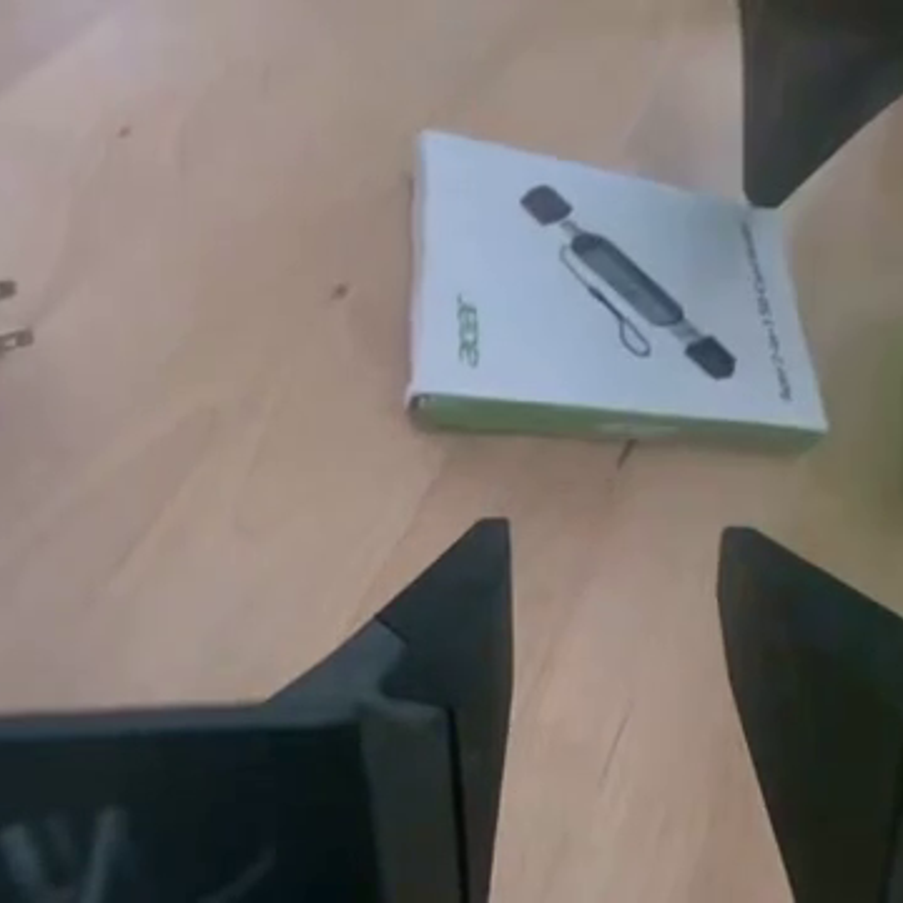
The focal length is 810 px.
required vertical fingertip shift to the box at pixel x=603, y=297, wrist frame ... up: 1.6 centimeters
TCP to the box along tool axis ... 12.5 centimeters
